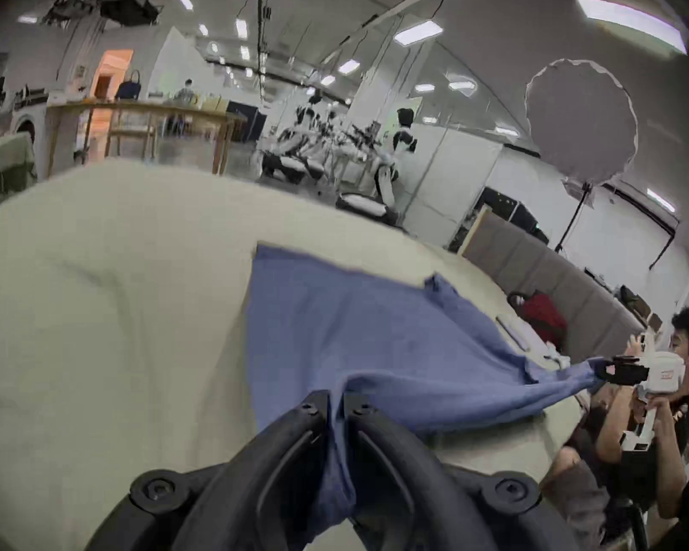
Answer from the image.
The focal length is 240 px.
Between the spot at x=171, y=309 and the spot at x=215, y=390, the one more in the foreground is the spot at x=215, y=390.
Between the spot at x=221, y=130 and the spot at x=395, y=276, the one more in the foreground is the spot at x=395, y=276.
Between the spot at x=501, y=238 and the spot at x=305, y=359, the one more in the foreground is the spot at x=305, y=359.
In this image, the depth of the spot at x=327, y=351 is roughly 27.6 centimetres.
